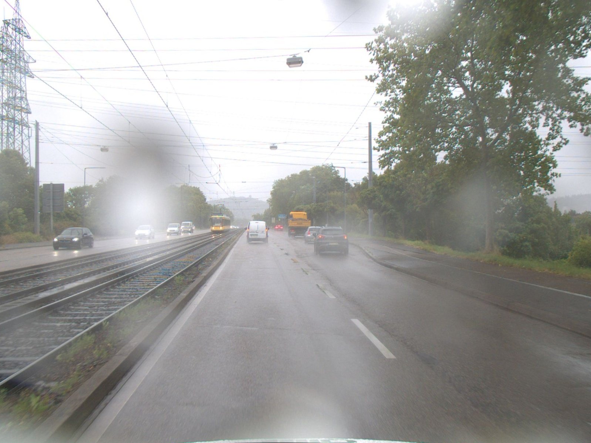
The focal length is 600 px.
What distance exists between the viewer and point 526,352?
7659 millimetres

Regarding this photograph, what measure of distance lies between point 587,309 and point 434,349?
13.8 feet

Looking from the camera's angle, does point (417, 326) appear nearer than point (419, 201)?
Yes

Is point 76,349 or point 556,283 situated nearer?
point 76,349

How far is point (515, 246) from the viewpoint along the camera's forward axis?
43.7 m

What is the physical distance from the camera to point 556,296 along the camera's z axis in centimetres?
1236

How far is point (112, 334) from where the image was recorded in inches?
355

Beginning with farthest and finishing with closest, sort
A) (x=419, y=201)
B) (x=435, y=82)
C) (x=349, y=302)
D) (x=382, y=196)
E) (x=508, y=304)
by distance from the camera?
1. (x=382, y=196)
2. (x=419, y=201)
3. (x=435, y=82)
4. (x=349, y=302)
5. (x=508, y=304)

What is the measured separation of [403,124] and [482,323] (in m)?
16.0

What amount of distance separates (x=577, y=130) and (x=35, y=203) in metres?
62.7

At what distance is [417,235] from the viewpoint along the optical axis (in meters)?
49.8

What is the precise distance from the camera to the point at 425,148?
22.5 m

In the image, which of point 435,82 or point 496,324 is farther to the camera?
point 435,82

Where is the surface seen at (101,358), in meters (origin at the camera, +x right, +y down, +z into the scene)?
(-2.27, 1.53, 6.93)

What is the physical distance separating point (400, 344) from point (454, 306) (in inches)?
170

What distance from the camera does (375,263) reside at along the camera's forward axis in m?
27.0

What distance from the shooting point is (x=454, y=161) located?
85.6 feet

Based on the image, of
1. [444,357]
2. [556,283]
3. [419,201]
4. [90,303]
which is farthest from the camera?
[419,201]

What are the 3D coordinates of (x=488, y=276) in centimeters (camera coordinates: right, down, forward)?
(563, 153, 1761)

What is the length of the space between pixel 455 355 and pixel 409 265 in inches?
614

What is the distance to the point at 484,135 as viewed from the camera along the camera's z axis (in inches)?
1033

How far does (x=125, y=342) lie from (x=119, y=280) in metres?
11.4

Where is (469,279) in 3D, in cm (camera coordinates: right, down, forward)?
(484, 154, 1678)
